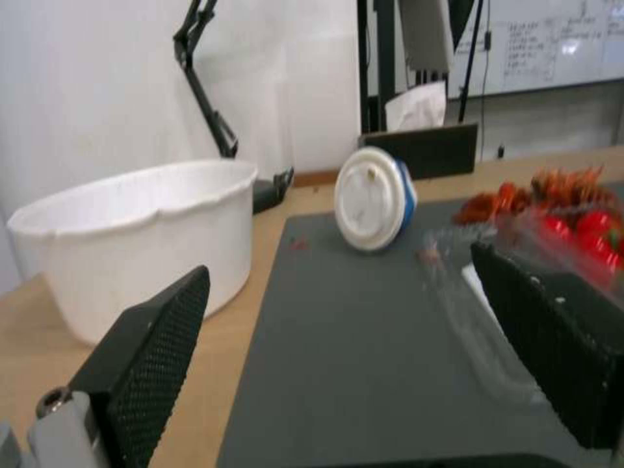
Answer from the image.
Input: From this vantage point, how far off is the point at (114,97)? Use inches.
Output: 28.3in
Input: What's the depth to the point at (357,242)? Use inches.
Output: 14.9in
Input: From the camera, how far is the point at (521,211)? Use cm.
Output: 37.4cm
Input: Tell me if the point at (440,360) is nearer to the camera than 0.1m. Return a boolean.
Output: False
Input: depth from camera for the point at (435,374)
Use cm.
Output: 21.9cm
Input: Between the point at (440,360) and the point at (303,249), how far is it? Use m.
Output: 0.225m
